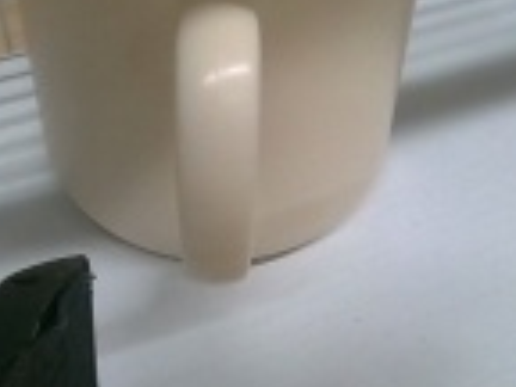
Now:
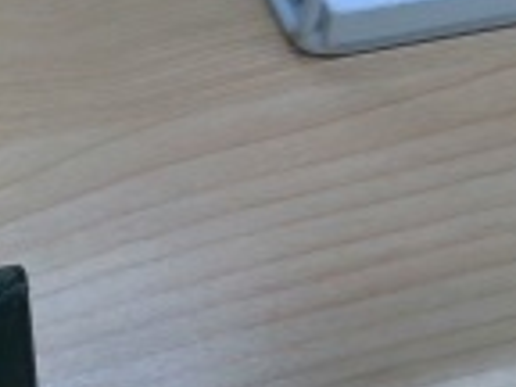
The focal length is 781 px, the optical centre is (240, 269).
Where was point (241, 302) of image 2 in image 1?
out of view
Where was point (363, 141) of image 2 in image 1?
out of view
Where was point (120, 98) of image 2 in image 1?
out of view
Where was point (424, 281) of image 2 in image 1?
out of view
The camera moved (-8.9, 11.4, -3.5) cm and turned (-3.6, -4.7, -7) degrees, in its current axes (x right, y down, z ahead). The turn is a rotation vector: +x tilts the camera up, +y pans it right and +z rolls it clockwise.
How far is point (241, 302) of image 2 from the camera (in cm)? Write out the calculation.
In image 1: out of view, so can't triangulate
Estimated depth: about 14.9 cm
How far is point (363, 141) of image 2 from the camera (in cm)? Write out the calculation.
In image 1: out of view, so can't triangulate
Estimated depth: about 17.2 cm
